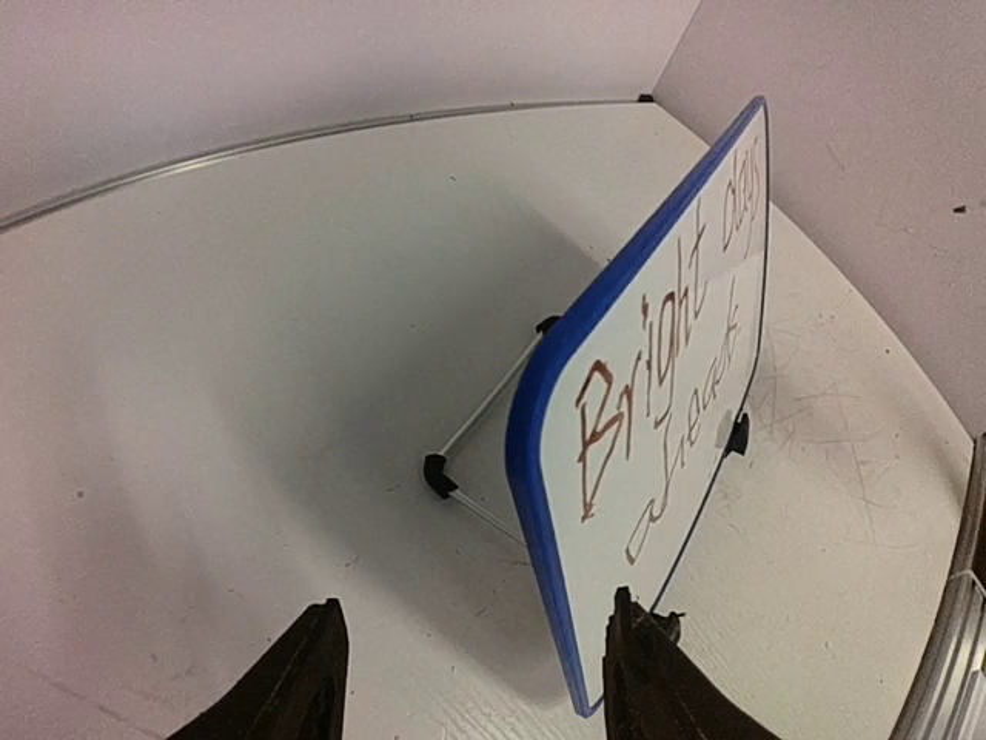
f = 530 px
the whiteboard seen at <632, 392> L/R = Right.
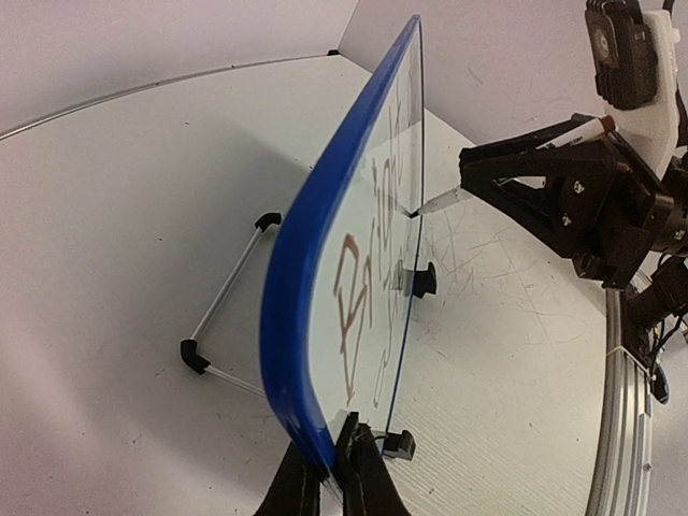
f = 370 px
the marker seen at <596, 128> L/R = Right.
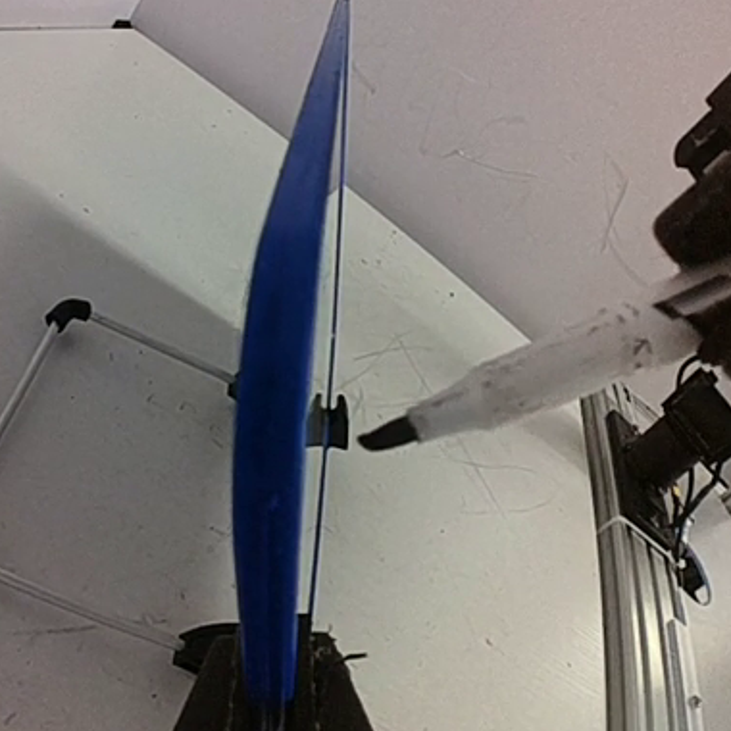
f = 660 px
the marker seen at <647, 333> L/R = Right.
